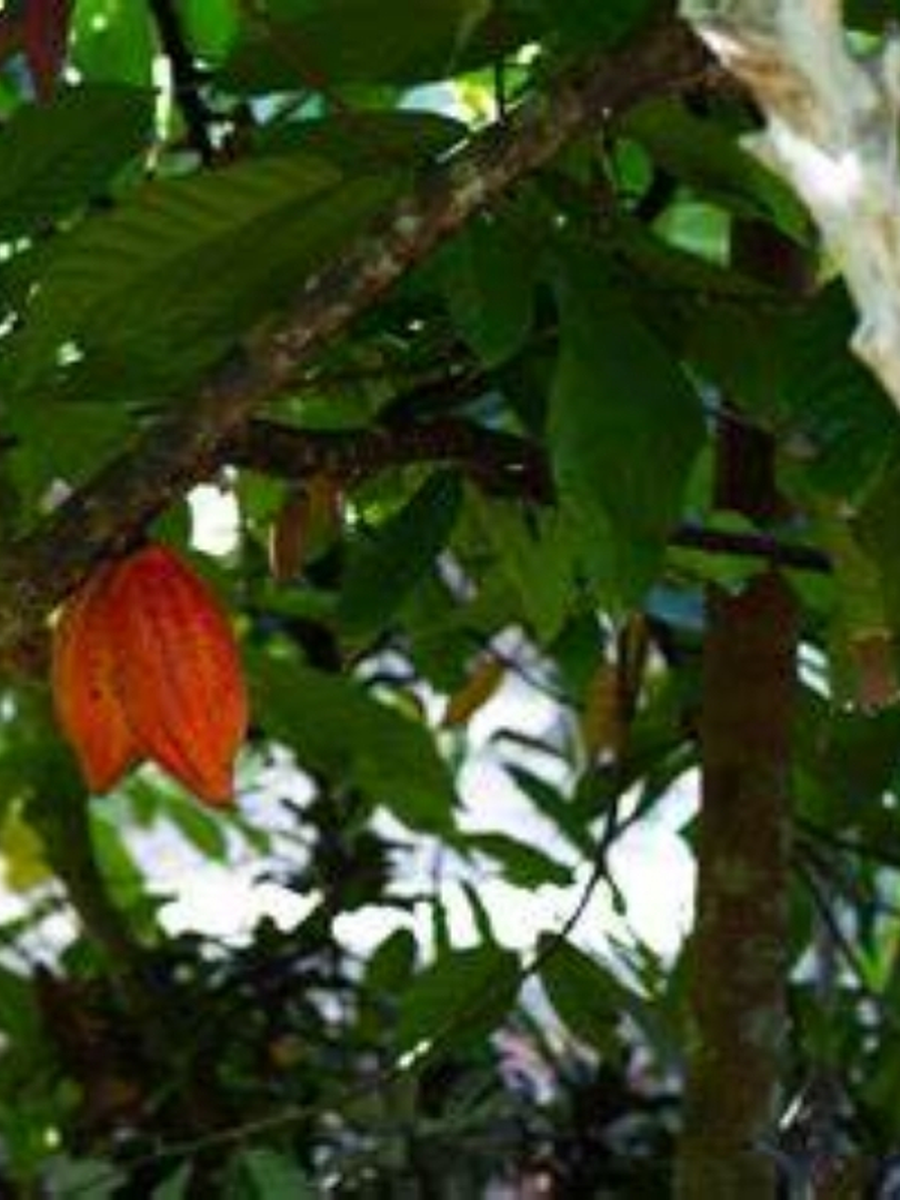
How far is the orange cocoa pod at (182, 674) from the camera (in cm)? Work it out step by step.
Edges: (149, 544), (216, 806)
Actual size ≈ 17.5 cm
Size in the image = √((216 - 149)² + (806 - 544)²) = 270 px
Focal length ≈ 5720 px
Distance from the camera = focal length · actual size / size in the image = 5720 · 17.5 / 270 = 370.7 cm
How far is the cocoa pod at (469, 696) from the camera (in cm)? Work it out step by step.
Edges: (500, 658), (443, 727)
Actual size ≈ 8.3 cm
Size in the image = √((500 - 443)² + (727 - 658)²) = 89 px
Distance from the camera = focal length · actual size / size in the image = 5720 · 8.3 / 89 = 533.4 cm
